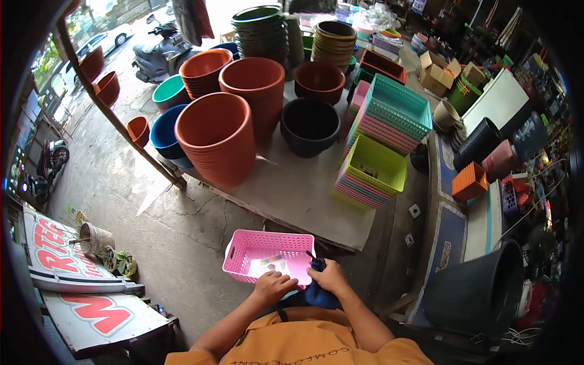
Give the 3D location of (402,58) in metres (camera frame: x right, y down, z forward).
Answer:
(2.117, -2.455, 2.547)

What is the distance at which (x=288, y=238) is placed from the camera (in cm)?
60.9

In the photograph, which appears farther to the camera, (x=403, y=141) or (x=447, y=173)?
(x=447, y=173)

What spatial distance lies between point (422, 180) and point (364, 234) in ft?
4.199

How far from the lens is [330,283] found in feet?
1.368

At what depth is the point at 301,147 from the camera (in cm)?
92.0

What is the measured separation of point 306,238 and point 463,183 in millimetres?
1265

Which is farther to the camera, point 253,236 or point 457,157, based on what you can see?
point 457,157

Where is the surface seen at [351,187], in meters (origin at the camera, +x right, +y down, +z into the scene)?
(0.267, 0.014, 0.840)

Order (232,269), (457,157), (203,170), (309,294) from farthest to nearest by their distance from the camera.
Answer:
(457,157) → (203,170) → (232,269) → (309,294)

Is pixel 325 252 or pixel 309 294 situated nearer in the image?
pixel 309 294

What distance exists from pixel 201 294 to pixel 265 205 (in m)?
0.923

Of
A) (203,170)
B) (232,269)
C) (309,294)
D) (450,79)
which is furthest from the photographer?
(450,79)

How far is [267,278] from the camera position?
0.449 meters

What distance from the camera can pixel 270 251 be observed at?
25.34 inches

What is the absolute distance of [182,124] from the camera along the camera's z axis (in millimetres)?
730

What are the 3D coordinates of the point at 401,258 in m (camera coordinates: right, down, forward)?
(0.961, 0.654, 1.372)

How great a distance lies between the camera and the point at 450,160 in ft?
4.122

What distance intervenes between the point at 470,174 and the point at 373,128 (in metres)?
0.976

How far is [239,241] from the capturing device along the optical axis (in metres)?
0.631

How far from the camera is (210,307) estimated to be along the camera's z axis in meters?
1.093

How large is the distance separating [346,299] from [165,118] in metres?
1.147

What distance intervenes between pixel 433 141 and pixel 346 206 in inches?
43.51
